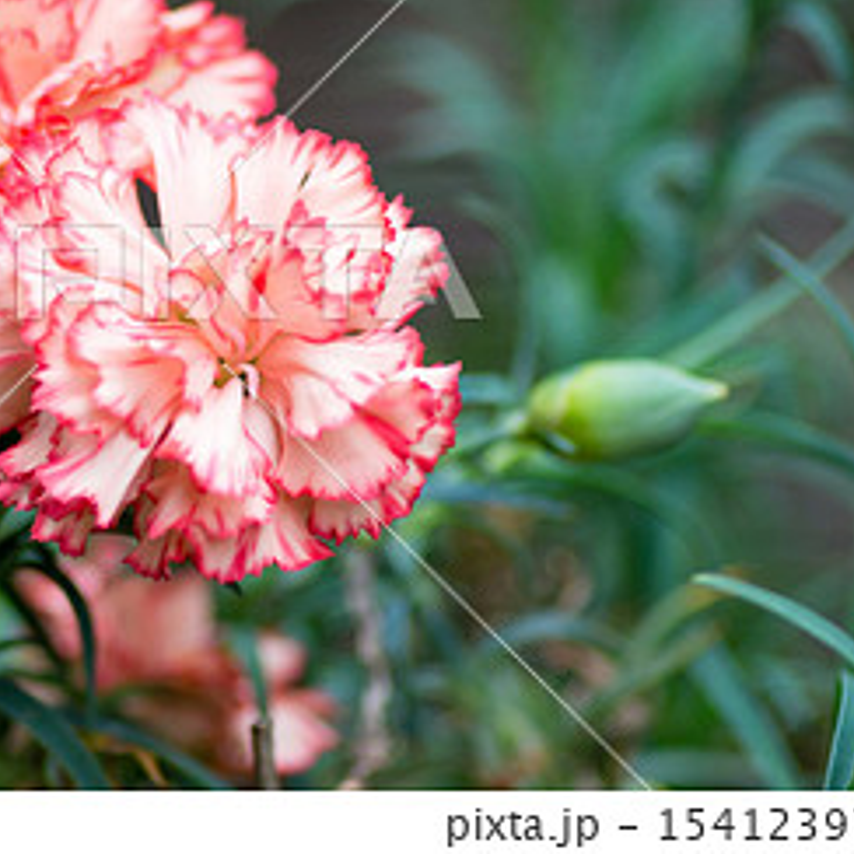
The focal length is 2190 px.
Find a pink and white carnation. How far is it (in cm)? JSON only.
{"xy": [201, 344], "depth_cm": 22.6}
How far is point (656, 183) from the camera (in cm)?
35.7
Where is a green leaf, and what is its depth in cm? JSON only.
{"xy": [848, 341], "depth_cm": 26.9}
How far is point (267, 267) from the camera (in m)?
0.224
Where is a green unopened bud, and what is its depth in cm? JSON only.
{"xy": [617, 407], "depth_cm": 25.9}
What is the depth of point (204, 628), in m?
0.292
